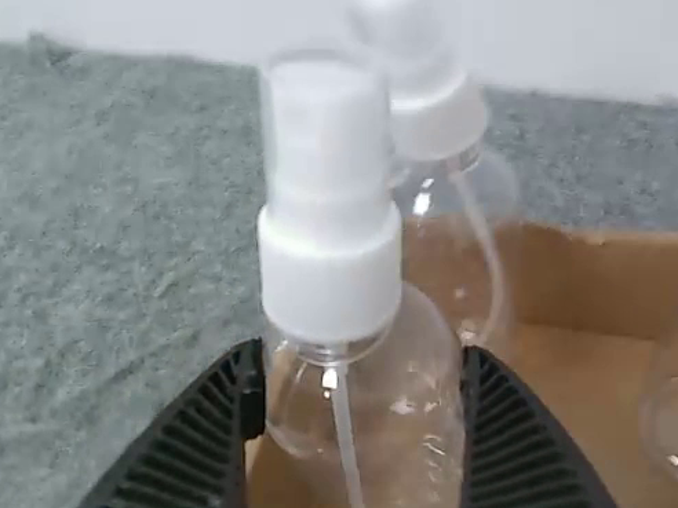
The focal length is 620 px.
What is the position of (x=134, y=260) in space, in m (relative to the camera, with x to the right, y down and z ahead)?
(-0.090, 0.003, 0.283)

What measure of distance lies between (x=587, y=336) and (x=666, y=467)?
0.051 m

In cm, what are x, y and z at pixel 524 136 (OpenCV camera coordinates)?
(9.6, -6.1, 31.6)

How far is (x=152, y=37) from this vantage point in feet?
1.295

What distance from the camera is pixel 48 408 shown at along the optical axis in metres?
0.238

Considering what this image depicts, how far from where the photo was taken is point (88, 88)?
0.388 meters

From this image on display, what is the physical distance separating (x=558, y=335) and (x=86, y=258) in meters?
0.206

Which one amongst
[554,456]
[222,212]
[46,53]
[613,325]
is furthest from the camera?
[46,53]

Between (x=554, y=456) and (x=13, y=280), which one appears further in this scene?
(x=13, y=280)

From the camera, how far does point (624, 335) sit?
0.714 feet

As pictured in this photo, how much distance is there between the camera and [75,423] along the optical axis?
0.232m

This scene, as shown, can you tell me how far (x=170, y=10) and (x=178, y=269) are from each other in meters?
0.186

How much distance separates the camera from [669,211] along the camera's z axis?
0.261 meters

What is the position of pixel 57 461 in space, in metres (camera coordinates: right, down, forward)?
(-0.096, 0.071, 0.223)

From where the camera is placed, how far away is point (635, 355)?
21.4 cm

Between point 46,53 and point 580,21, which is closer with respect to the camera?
point 580,21

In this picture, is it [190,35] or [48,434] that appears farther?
[190,35]

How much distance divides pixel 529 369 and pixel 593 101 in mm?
176

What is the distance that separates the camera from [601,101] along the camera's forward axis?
0.323 m

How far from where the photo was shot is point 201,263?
27.5 centimetres

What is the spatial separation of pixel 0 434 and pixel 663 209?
0.277m

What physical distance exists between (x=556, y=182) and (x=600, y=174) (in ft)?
0.068

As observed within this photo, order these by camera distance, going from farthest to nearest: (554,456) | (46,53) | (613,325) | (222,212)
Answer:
(46,53) → (222,212) → (613,325) → (554,456)
